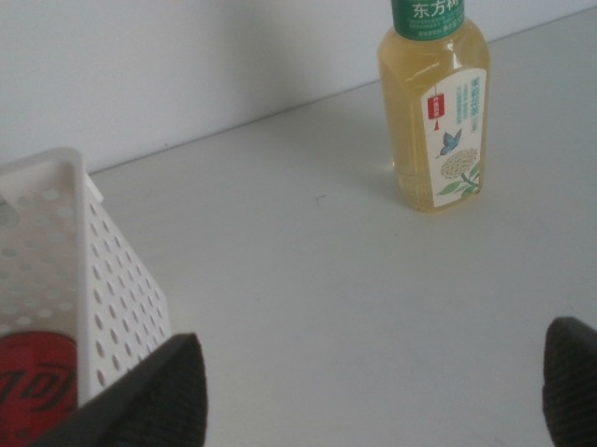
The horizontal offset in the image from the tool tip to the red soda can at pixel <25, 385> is 7.8 in to the left.
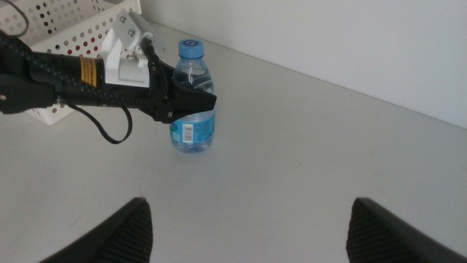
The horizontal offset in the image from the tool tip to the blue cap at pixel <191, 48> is 2.2 in to the left.
